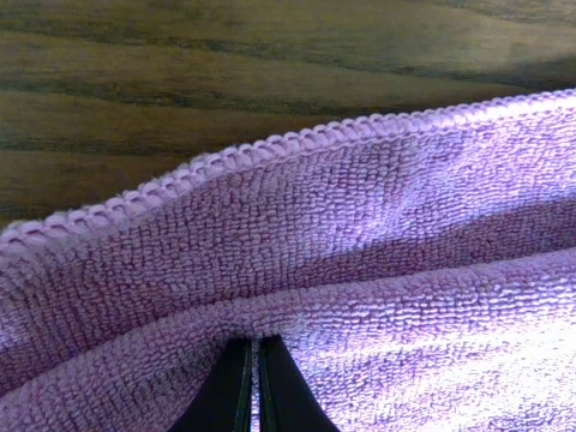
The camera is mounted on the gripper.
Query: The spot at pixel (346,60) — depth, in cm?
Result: 7.8
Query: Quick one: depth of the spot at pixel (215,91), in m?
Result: 0.072
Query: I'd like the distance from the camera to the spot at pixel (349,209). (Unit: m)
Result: 0.089
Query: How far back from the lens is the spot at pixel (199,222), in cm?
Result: 7.9
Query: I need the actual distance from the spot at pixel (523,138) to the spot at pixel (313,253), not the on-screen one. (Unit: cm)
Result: 5.7
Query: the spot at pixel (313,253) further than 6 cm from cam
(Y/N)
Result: Y
